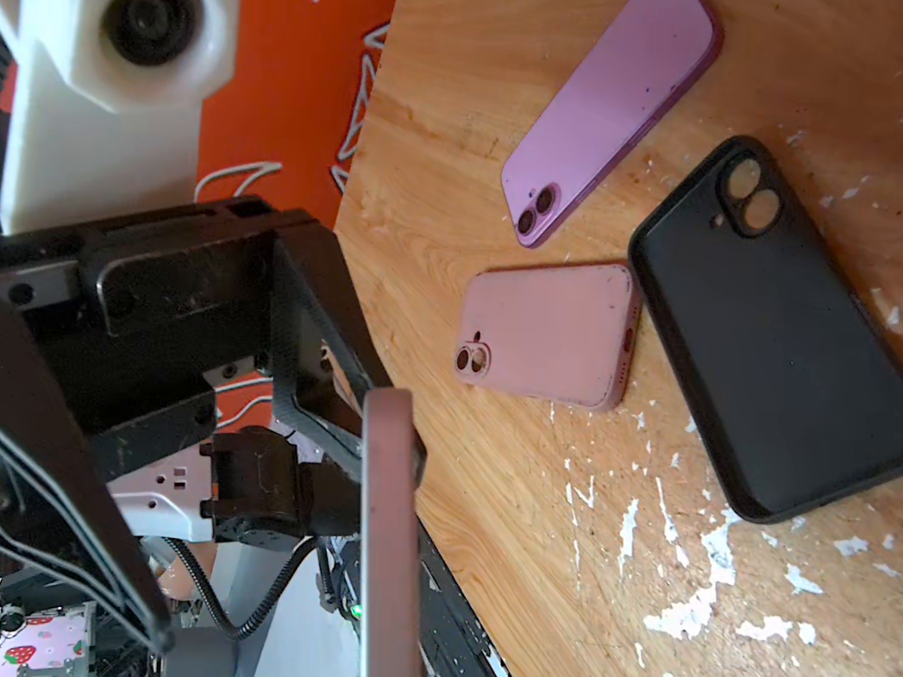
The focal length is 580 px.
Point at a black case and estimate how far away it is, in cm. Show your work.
Location: (780, 334)
Edges: (697, 166), (848, 497)
Span in pixels = √((848 − 697)² + (497 − 166)²) = 364 px
Actual span ≈ 15.4 cm
Depth = focal length × actual span / span in pixels = 580 × 15.4 / 364 = 24.5 cm
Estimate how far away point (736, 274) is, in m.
0.26
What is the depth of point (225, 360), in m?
0.19
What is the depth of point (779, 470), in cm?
23.5
